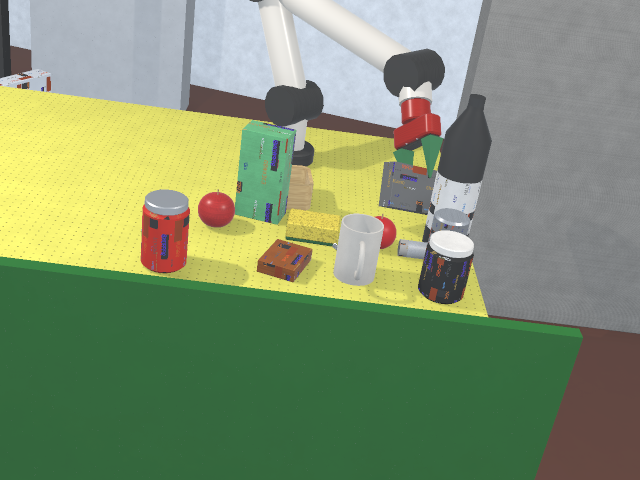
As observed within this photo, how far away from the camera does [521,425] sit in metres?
1.091

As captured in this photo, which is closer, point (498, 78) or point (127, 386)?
point (127, 386)

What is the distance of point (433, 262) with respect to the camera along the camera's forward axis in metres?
1.430

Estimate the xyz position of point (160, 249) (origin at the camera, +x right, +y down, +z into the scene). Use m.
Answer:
(-0.269, 0.016, 1.397)

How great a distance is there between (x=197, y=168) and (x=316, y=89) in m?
0.324

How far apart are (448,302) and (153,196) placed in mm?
542

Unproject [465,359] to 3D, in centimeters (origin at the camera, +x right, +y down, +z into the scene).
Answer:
(18.3, 15.1, 104.3)

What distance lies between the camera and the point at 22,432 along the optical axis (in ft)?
3.652

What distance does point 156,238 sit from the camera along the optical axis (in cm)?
138.8

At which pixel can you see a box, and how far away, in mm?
[264,171], 1599 mm

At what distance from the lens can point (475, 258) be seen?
293.2cm

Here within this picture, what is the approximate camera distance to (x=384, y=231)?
5.163ft

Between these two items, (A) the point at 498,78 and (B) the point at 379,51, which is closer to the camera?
(B) the point at 379,51

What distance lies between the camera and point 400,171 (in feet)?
5.419

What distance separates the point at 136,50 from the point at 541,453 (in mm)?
3479

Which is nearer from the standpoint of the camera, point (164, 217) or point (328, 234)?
point (164, 217)

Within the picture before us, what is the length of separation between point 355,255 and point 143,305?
51.9 centimetres

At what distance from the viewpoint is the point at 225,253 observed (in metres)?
1.515
